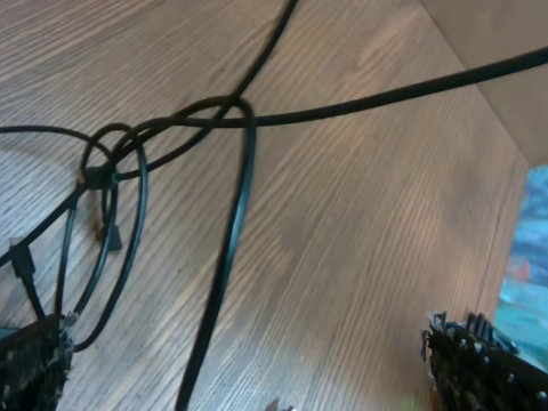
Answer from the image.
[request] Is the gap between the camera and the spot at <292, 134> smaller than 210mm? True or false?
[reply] False.
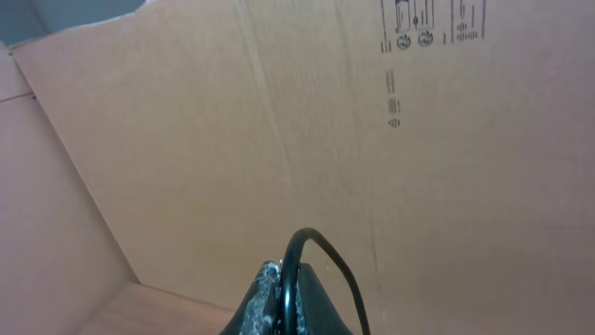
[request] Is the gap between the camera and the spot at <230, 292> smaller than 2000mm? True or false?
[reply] True.
